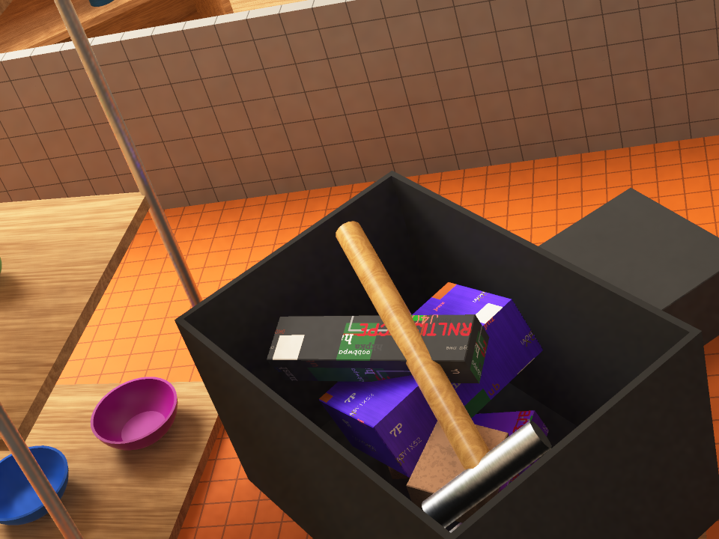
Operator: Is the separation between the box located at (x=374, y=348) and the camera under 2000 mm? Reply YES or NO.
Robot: YES.
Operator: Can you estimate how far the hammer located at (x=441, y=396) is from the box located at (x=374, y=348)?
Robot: 86 mm.
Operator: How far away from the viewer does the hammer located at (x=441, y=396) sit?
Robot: 1040 mm.
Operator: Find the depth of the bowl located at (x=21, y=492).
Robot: 1323 mm.
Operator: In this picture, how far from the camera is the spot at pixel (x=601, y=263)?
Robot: 1273 mm.
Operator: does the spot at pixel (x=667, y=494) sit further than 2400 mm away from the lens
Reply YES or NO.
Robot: NO.
